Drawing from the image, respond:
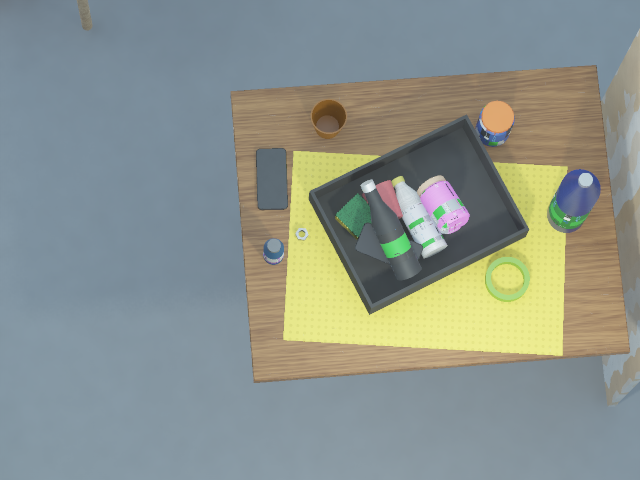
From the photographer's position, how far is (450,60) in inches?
241.59

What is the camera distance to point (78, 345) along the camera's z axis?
5926 millimetres

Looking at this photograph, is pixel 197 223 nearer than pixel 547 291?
No

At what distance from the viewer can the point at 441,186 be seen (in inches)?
202.64

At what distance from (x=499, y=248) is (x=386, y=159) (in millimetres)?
324

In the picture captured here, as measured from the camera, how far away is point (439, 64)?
241.44 inches

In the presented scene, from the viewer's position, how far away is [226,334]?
19.508 ft

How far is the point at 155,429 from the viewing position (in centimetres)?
588.4

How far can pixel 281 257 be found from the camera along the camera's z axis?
5186mm

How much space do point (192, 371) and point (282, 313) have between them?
780 millimetres

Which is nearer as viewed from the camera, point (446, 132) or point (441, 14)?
point (446, 132)

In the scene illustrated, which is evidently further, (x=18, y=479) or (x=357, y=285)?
(x=18, y=479)

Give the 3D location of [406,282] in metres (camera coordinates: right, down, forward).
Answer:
(0.195, 0.096, 5.222)

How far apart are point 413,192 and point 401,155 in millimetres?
105

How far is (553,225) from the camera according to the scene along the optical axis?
5.25m

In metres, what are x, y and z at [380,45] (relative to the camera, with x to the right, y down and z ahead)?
(0.160, -0.515, 6.139)

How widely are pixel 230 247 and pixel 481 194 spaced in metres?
0.95
